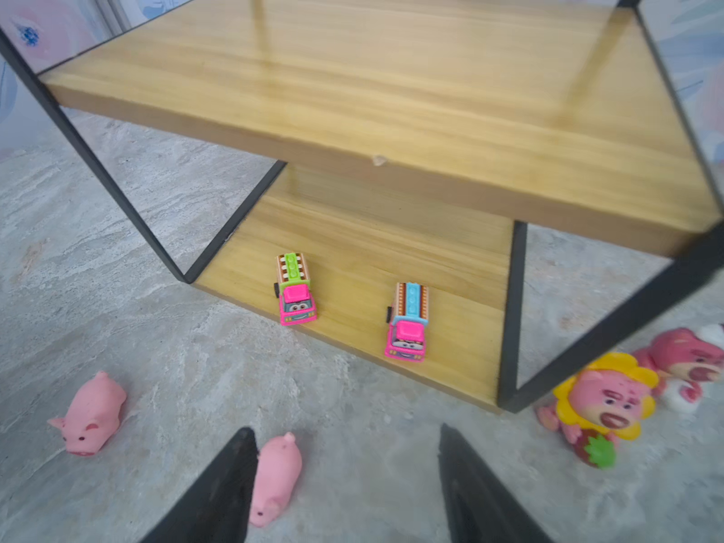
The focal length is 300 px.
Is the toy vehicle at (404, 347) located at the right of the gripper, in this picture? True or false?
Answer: true
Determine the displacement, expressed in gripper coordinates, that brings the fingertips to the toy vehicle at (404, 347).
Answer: right by 4.5 cm, down by 6.1 cm, forward by 11.5 cm
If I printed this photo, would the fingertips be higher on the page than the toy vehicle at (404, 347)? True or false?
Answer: false
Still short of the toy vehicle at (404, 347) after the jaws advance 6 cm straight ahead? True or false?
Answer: true
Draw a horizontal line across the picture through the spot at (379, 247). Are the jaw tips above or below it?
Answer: below
